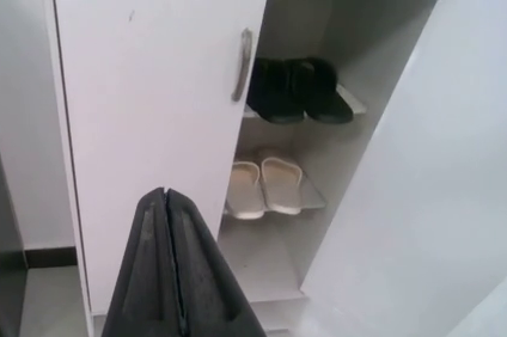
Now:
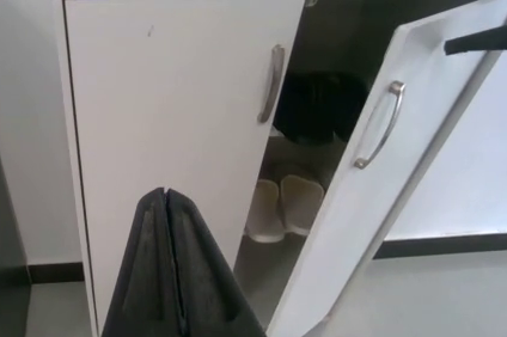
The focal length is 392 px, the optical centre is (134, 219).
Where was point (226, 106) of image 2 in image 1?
[202, 87]
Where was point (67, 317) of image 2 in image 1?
[62, 299]
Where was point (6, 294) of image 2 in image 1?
[5, 277]
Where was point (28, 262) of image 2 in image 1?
[24, 247]
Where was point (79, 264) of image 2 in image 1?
[72, 249]
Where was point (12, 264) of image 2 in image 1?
[10, 249]
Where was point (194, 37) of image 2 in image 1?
[170, 23]
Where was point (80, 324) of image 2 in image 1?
[73, 305]
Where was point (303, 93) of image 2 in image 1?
[278, 79]
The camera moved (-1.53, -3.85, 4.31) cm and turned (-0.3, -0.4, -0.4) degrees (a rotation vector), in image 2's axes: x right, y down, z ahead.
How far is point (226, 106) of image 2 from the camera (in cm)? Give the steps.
In image 1: (202, 87)
Lens distortion: small
Corrected for the turn = (202, 87) rotated by (0.3, 0.4, 0.4) degrees = (206, 85)
Disparity in y = 85 - 106 = -21 px
Pixels from centre = 85 - 219 = -134 px
Depth = (focal length * move down - pixels from centre * move ahead) / disparity = (392 * (-3.85) - (-134) * 4.31) / (-21) = (-1509.2 - (-577.54)) / (-21) = -931.66 / (-21) = 44.4 cm
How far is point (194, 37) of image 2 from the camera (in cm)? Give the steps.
In image 1: (170, 23)
Lens distortion: small
Corrected for the turn = (170, 23) rotated by (0.3, 0.4, 0.4) degrees = (174, 21)
Disparity in x = 174 - 194 = -20 px
Pixels from centre = 174 - 134 = 40 px
Depth = (focal length * move right - pixels from centre * move ahead) / disparity = (392 * (-1.53) - 40 * 4.31) / (-20) = (-599.76 - 172.4) / (-20) = -772.16 / (-20) = 38.6 cm
